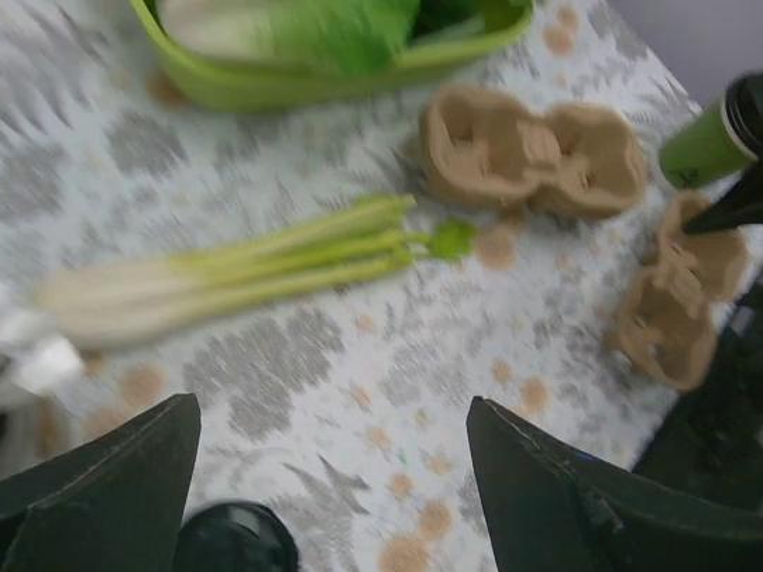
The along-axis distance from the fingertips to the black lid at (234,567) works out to 4.3 centimeters.
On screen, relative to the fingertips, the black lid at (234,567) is lower.
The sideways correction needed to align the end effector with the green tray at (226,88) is 8.4 centimeters to the left.
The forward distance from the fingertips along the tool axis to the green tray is 32.4 centimeters.
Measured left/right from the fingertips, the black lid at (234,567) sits 7.1 centimeters to the left.
